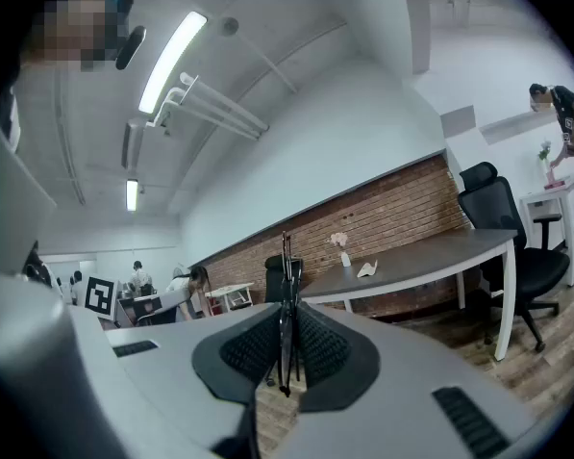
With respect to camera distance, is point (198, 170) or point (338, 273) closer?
point (338, 273)

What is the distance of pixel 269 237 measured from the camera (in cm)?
204.3

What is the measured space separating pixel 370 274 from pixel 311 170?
1225mm

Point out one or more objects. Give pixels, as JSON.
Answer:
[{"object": "glasses", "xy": [286, 267]}]

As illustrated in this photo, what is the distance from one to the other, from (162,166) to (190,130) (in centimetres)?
111.7

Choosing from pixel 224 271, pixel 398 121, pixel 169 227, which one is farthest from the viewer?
pixel 169 227

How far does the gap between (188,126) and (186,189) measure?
5.863ft

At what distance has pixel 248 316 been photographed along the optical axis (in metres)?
0.08

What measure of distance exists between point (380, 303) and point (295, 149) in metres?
1.94

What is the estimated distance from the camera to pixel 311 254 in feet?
5.44

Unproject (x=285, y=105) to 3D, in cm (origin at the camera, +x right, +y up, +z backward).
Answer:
(-4.2, 179.7, -173.6)

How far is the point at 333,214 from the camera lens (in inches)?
59.52

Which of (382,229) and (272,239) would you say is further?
(272,239)

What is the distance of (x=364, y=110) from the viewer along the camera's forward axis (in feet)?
3.74

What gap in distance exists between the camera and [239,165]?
225.9 cm

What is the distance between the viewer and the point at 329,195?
4.600 ft

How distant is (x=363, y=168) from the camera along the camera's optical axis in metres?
1.20

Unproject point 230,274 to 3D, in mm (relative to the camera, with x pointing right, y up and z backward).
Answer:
(-1105, -873, -2656)
